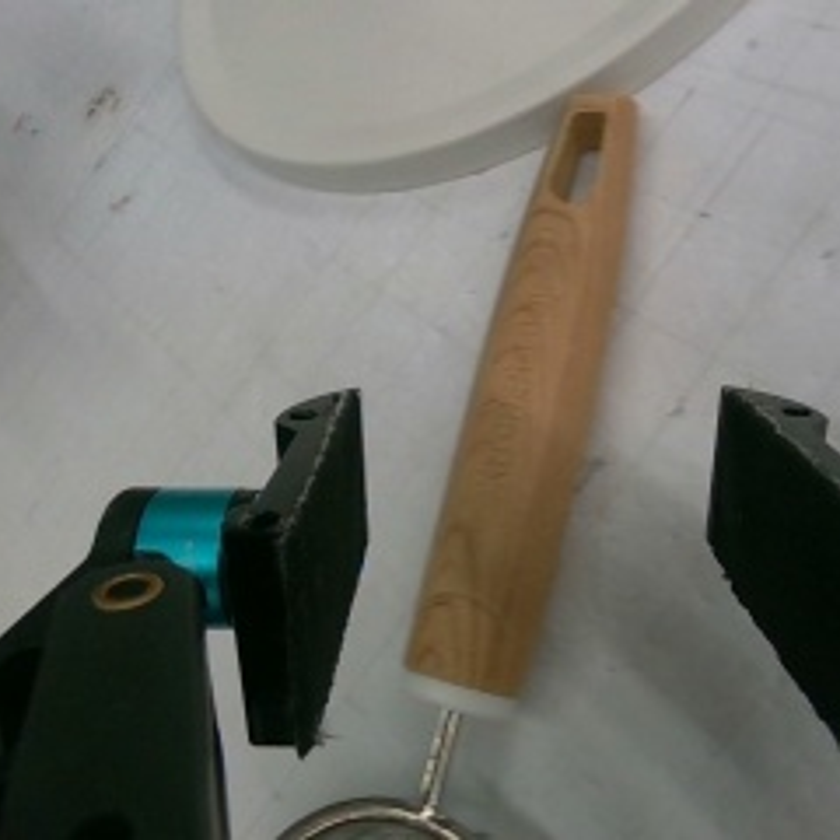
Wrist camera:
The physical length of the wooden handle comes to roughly 4.6 inches.
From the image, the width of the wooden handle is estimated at 0.9 inches.
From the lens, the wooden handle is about 5.5 inches away.
